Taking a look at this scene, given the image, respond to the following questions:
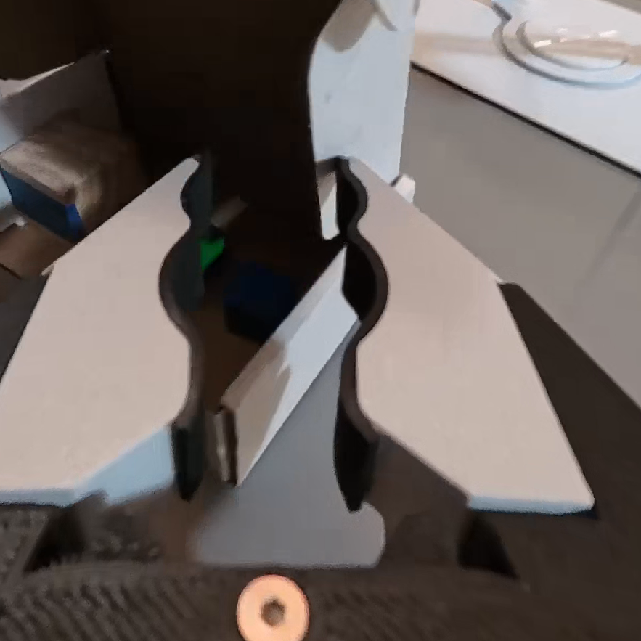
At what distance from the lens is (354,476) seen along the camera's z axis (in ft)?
0.27

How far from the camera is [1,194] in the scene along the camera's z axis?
0.23m

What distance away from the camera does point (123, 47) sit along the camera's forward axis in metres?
0.21

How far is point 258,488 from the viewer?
194 mm

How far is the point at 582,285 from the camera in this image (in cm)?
25.1

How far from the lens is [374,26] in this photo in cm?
13.1

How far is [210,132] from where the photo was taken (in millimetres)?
208

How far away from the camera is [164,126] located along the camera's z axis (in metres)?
0.22
